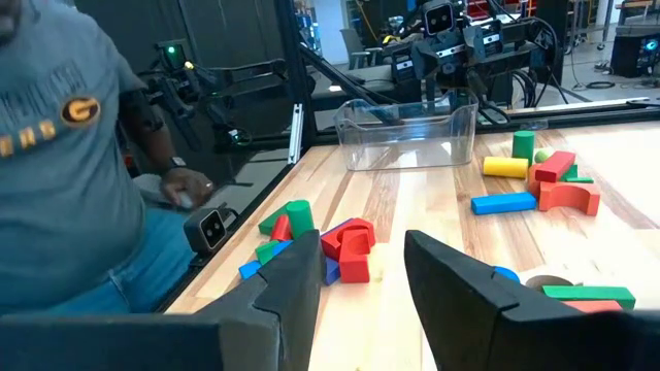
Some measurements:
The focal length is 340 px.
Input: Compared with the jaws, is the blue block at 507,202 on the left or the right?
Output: right
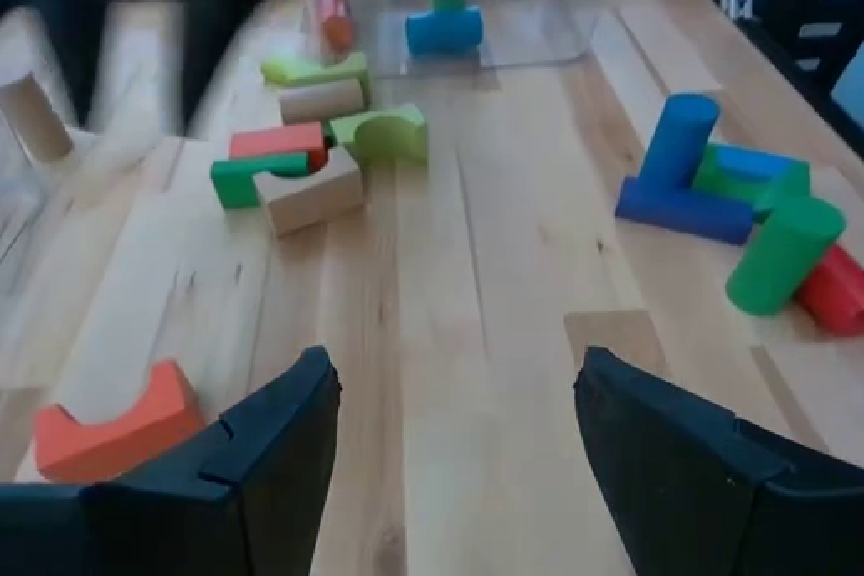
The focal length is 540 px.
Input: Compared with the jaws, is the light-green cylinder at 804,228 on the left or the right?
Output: right
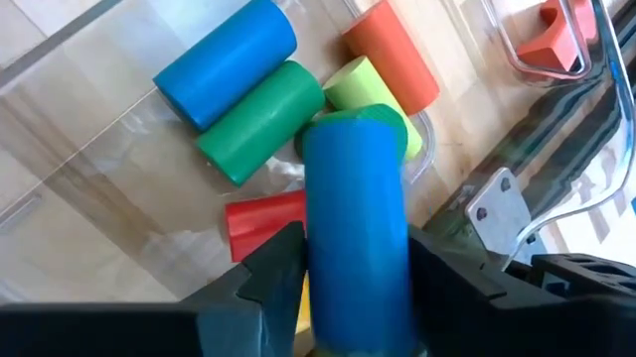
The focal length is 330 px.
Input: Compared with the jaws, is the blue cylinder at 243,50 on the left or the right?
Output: left
